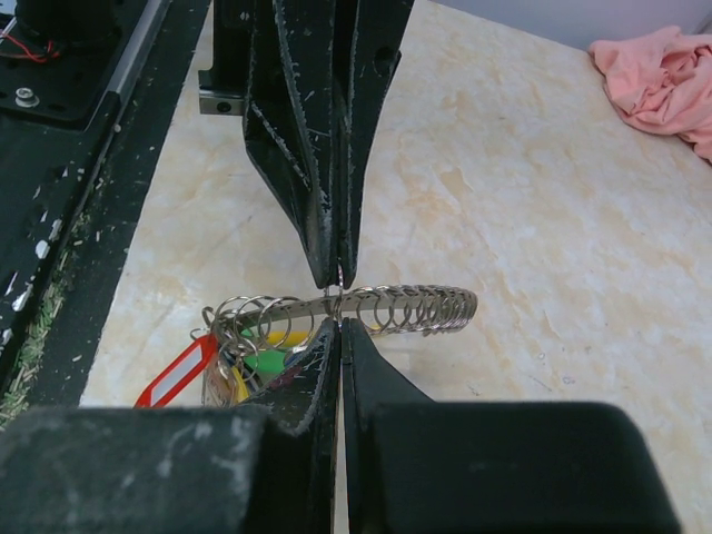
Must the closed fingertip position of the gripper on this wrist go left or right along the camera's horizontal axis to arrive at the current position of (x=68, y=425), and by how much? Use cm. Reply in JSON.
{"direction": "left", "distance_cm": 1.8}

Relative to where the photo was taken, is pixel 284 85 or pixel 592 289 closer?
pixel 284 85

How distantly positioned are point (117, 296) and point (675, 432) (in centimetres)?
39.8

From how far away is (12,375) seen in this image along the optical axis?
0.757 feet

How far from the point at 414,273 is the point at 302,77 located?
20.7cm

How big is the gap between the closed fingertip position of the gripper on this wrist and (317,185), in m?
0.05

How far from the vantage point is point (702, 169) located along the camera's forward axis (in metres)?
0.55

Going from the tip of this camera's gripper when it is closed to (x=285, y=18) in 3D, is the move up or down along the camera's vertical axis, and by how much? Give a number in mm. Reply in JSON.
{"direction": "up", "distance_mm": 97}

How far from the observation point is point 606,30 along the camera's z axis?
0.65 metres

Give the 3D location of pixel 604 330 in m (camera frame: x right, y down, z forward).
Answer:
(0.203, 0.049, 0.353)

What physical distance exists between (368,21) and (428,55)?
402mm

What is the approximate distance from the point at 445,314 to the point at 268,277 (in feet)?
0.44

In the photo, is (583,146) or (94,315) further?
(583,146)

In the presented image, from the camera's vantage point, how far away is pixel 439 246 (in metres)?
0.35

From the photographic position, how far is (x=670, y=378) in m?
0.35

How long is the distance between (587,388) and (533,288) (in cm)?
8.5

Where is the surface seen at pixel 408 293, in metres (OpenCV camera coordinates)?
(0.022, 0.009, 0.181)

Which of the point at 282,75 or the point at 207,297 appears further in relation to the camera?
the point at 207,297

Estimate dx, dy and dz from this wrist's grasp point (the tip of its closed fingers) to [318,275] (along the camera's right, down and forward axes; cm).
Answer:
(-1.0, -1.8, 1.3)

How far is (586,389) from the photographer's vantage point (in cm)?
31.7

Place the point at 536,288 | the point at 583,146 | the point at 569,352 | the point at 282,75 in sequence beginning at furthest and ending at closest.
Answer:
the point at 583,146, the point at 536,288, the point at 569,352, the point at 282,75

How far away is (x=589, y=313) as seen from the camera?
14.08 inches

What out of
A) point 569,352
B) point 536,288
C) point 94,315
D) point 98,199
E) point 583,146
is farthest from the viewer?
point 583,146

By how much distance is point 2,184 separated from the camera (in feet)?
0.87

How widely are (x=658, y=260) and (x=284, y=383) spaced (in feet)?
1.49

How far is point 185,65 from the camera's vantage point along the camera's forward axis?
1.268 feet

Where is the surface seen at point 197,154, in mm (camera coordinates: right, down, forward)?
(-119, -88, 326)
